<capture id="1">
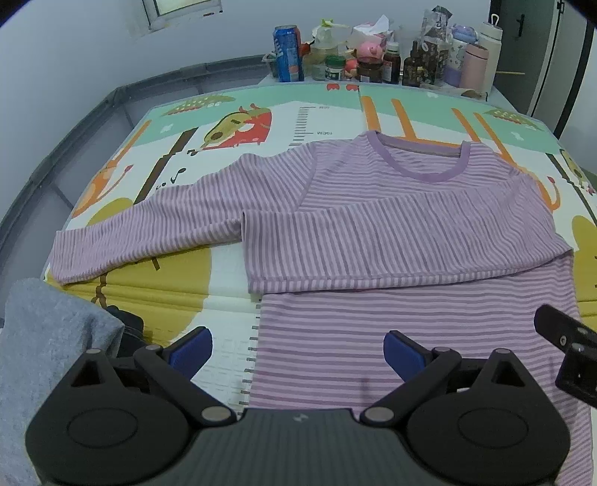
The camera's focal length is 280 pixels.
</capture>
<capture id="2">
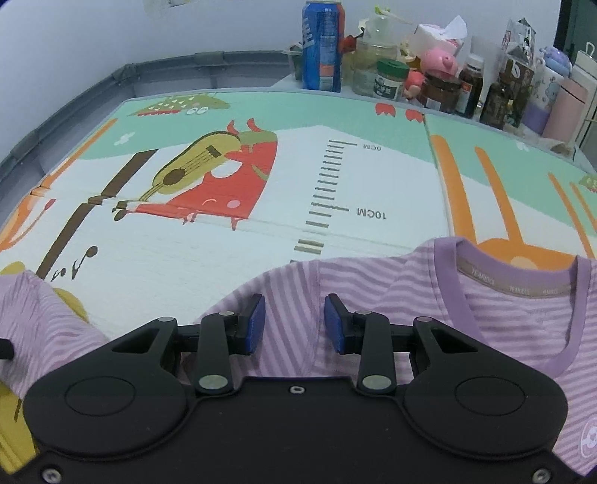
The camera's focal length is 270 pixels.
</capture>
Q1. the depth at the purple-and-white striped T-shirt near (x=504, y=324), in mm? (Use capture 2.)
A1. Maybe 145mm.

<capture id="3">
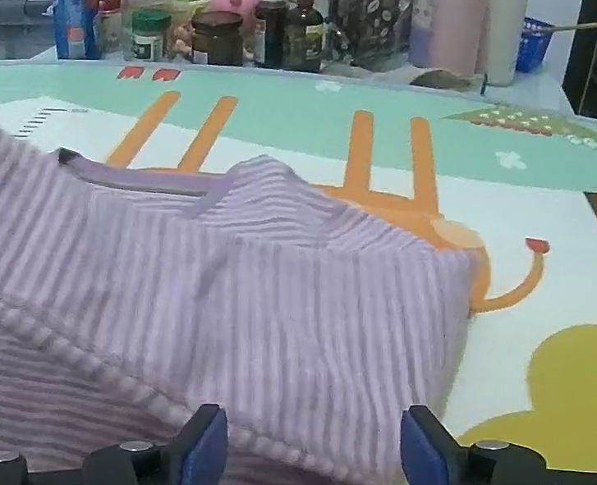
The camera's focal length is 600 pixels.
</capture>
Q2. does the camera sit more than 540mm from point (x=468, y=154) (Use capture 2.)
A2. No.

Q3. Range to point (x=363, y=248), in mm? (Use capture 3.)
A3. It's roughly 405mm from the lens.

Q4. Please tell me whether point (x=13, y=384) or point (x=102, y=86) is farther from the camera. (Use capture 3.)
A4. Point (x=102, y=86) is more distant.

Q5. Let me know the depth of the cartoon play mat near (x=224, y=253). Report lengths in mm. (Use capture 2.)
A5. That's 204mm.

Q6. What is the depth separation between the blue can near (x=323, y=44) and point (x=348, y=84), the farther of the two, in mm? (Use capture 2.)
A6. 77mm more distance.

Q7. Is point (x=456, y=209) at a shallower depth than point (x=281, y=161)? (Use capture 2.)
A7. Yes.

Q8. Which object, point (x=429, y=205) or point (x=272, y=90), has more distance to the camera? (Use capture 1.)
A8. Point (x=272, y=90).

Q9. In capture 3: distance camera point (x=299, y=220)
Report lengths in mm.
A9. Estimated at 429mm.

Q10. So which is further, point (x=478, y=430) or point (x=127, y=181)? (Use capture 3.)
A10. Point (x=127, y=181), it's more distant.

